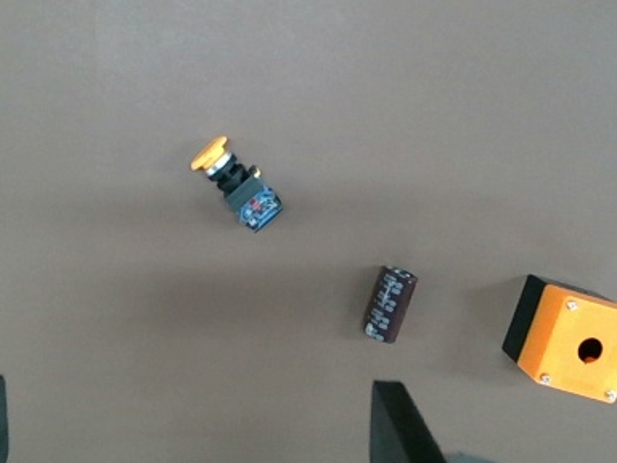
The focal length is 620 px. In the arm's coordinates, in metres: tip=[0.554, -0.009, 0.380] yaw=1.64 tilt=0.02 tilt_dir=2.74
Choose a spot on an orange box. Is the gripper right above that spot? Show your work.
Orange box: pixel (572, 340)
Spot straight below the gripper: (214, 197)
Error right in the image ≈ 0.289 m
Error up in the image ≈ -0.113 m
Image right, in the arm's axes = (cos(yaw), sin(yaw)) = (cos(1.64), sin(1.64)) = (-0.069, 0.998)
Image up, in the arm's axes = (-sin(yaw), cos(yaw)) = (-0.998, -0.069)
Move = error right × image right + error up × image up = 0.289 × (-0.069, 0.998) + (-0.113) × (-0.998, -0.069) = (0.093, 0.296) m
Target = tip + move = (0.554, -0.009) + (0.093, 0.296) = (0.647, 0.287) m
Length of the move = √(0.093² + 0.296²) = 0.310 m
Lined up (within 0.02 m)? 0.310 ≥ 0.02, so no
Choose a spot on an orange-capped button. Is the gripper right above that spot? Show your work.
Orange-capped button: pixel (235, 185)
Spot straight below the gripper: (214, 197)
Error right in the image ≈ 0.018 m
Error up in the image ≈ 0.013 m
Image right, in the arm's axes = (cos(yaw), sin(yaw)) = (cos(1.64), sin(1.64)) = (-0.069, 0.998)
Image up, in the arm's axes = (-sin(yaw), cos(yaw)) = (-0.998, -0.069)
Move = error right × image right + error up × image up = 0.018 × (-0.069, 0.998) + 0.013 × (-0.998, -0.069) = (-0.014, 0.017) m
Target = tip + move = (0.554, -0.009) + (-0.014, 0.017) = (0.540, 0.008) m
Length of the move = √((-0.014)² + 0.017²) = 0.022 m
Lined up (within 0.02 m)? 0.022 ≥ 0.02, so no
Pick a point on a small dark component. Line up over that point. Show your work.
Small dark component: pixel (389, 306)
Spot straight below the gripper: (214, 197)
Error right in the image ≈ 0.149 m
Error up in the image ≈ -0.094 m
Image right, in the arm's axes = (cos(yaw), sin(yaw)) = (cos(1.64), sin(1.64)) = (-0.069, 0.998)
Image up, in the arm's axes = (-sin(yaw), cos(yaw)) = (-0.998, -0.069)
Move = error right × image right + error up × image up = 0.149 × (-0.069, 0.998) + (-0.094) × (-0.998, -0.069) = (0.084, 0.155) m
Target = tip + move = (0.554, -0.009) + (0.084, 0.155) = (0.638, 0.146) m
Length of the move = √(0.084² + 0.155²) = 0.176 m
Lined up before the move (within 0.02 m)? 0.176 ≥ 0.02, so no
